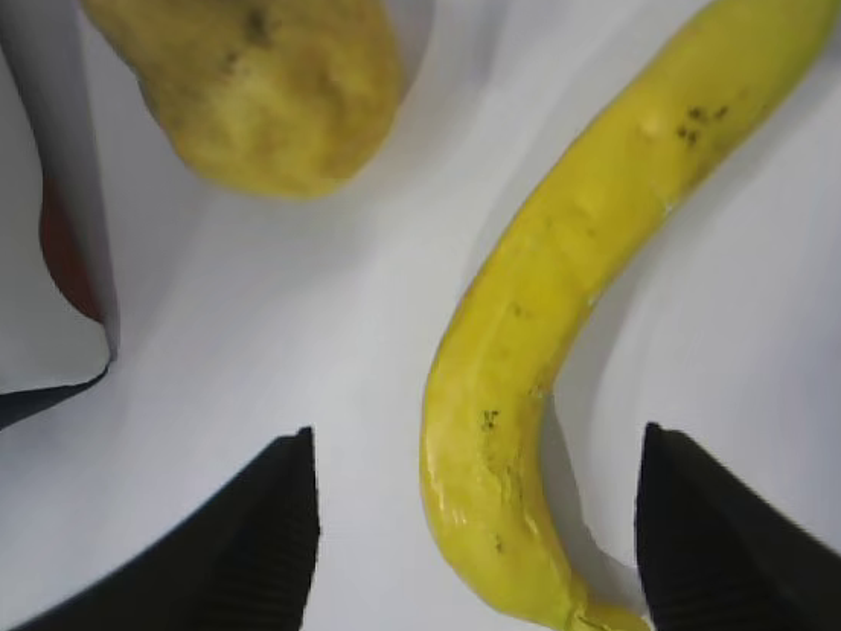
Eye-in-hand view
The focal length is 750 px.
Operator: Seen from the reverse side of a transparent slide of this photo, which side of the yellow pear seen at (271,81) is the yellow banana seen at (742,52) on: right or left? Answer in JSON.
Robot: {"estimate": "left"}
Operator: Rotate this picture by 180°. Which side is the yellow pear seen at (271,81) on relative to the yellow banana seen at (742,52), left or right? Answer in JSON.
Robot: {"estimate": "right"}
